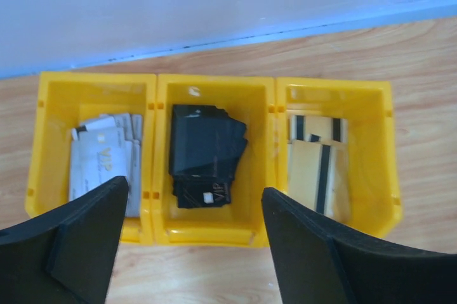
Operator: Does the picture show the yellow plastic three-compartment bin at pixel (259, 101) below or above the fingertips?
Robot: In the picture, the yellow plastic three-compartment bin at pixel (259, 101) is above the fingertips.
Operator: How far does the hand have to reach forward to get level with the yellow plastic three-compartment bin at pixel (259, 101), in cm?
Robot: Around 15.2 cm forward.
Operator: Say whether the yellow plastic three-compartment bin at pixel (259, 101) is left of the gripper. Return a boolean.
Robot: false
